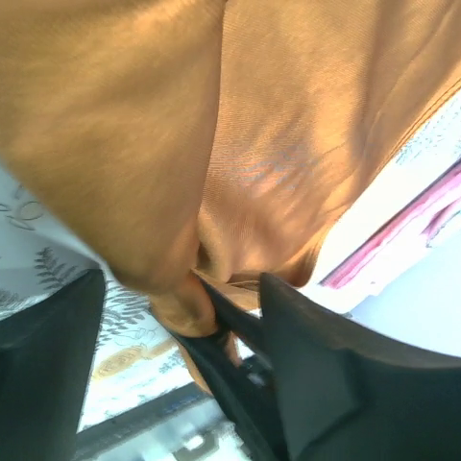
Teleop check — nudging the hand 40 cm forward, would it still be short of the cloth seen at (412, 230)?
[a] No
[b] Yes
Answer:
[a]
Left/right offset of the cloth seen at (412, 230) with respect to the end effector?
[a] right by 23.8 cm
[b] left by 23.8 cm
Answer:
[a]
